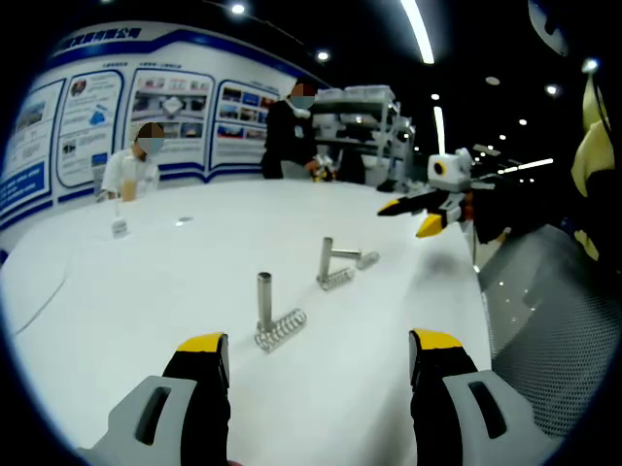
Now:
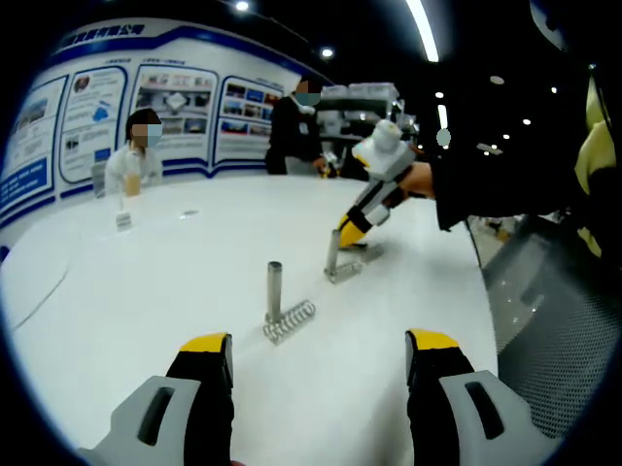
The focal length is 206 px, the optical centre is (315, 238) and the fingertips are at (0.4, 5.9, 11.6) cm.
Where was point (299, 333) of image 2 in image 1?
[291, 341]
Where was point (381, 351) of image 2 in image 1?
[374, 357]
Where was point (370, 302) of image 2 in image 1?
[364, 308]
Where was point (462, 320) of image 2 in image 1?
[456, 324]
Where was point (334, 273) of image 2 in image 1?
[327, 280]
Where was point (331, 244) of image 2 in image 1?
[323, 251]
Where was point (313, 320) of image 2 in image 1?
[305, 329]
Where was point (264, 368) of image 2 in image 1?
[258, 374]
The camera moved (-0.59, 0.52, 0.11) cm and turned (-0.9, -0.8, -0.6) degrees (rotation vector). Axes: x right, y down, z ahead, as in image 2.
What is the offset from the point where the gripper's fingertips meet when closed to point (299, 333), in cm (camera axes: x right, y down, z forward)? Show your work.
Match in image 1: (291, 341)
Lens distortion: small
Without the rotation = (291, 341) rotated by (0.9, 0.8, 0.6) degrees = (293, 337)
Parallax in x = 293 − 299 = -6 px, too small to triangulate
Estimated depth ≈ 16.5 cm
Right of the camera ≈ -1.4 cm
Down from the camera ≈ 8.3 cm
Offset = (right, down, depth) − fingertips = (-1.4, 8.3, 16.5) − (0.4, 5.9, 11.6) = (-1.8, 2.4, 4.9) cm
Between the fingers? no
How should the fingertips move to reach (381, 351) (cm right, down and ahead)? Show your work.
Match in image 1: (374, 357)
Lens distortion: too large to triangulate
Estimated depth ≈ 15.1 cm
Right of the camera ≈ 5.6 cm
Down from the camera ≈ 9.7 cm
Offset = (right, down, depth) − fingertips = (5.6, 9.7, 15.1) − (0.4, 5.9, 11.6) = (5.2, 3.8, 3.5) cm
Between the fingers? no
